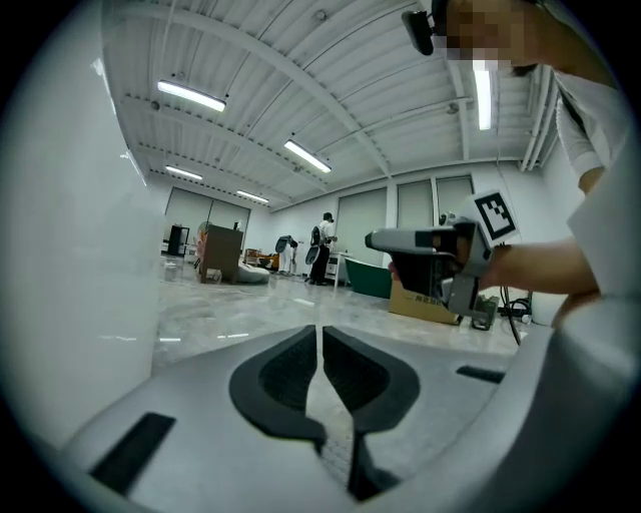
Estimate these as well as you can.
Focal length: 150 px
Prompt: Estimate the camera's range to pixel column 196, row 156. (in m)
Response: 3.234 m

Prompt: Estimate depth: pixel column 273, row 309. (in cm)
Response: 131.1 cm

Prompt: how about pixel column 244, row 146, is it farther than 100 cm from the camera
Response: yes

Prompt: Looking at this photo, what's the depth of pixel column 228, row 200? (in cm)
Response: 551.9 cm

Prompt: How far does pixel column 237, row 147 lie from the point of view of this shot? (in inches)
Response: 119.7 in

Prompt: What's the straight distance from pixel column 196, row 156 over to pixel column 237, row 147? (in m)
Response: 1.574 m

